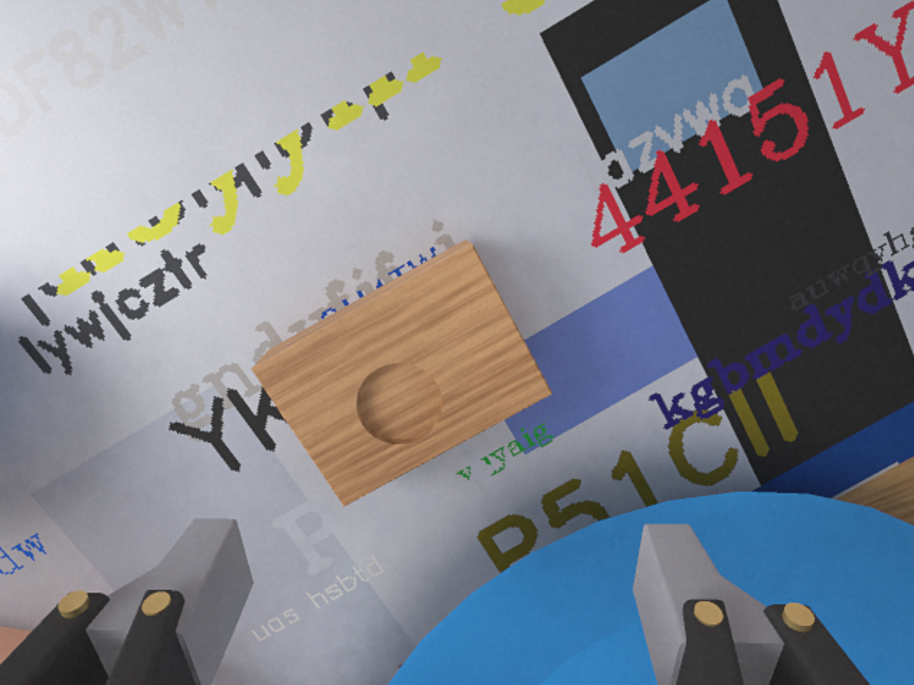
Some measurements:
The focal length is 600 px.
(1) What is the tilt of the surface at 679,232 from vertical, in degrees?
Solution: 90 degrees
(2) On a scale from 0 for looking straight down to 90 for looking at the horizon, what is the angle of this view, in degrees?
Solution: 15 degrees
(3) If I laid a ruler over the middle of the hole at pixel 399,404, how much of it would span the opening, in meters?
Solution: 0.025 m
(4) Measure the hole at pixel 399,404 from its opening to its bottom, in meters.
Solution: 0.004 m
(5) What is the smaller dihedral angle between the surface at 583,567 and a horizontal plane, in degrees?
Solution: 17 degrees
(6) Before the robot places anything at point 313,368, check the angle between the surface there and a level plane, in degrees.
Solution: 0 degrees
